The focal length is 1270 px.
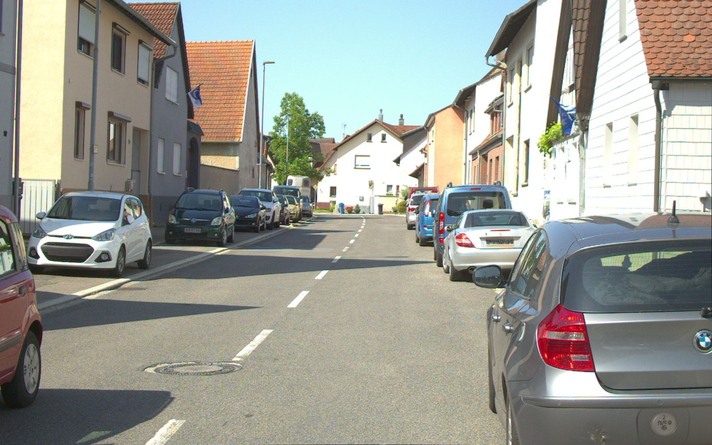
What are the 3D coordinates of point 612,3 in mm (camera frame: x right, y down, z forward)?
(5052, -4165, 24813)

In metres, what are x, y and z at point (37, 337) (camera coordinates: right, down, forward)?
(-2.25, 0.84, 9.03)

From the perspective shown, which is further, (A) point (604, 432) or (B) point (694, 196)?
(B) point (694, 196)

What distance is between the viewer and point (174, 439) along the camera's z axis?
8.14 metres

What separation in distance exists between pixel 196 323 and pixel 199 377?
4315 mm

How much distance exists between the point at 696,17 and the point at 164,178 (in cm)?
3008

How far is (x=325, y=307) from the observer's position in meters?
17.8

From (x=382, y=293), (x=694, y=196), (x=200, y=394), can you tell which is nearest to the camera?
(x=200, y=394)

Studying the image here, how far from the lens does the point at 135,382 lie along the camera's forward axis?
34.6ft

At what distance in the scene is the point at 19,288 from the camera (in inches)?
343

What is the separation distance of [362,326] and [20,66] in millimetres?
16362

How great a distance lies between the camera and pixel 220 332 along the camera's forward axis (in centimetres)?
1448

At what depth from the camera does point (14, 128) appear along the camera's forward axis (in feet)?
93.7

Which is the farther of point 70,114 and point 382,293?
point 70,114

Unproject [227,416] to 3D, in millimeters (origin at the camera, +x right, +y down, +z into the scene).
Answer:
(-901, 1412, 9087)

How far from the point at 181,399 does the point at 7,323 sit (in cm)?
176

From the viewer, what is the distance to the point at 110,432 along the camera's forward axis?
8.40 metres

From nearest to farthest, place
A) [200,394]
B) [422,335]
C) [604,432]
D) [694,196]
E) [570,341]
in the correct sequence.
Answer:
[604,432] < [570,341] < [200,394] < [422,335] < [694,196]

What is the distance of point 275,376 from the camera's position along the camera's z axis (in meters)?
10.8

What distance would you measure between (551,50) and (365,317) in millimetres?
22401

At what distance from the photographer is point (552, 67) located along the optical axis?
37214mm

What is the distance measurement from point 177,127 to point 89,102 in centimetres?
1461
